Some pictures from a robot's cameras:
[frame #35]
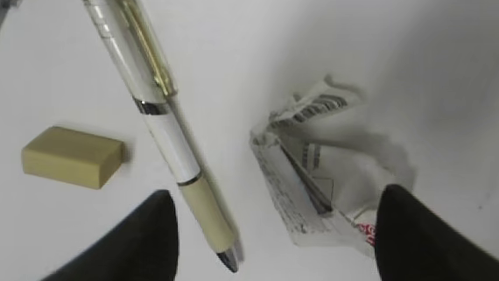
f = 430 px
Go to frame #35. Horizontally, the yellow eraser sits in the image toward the left.
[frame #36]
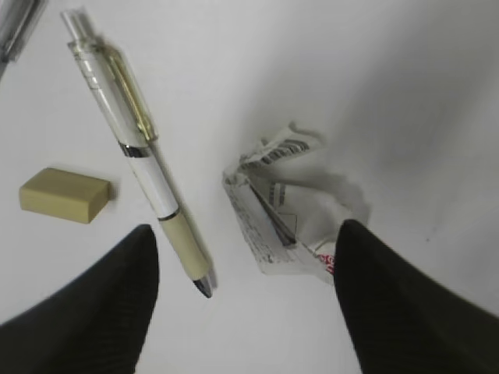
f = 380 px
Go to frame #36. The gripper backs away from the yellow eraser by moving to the right.
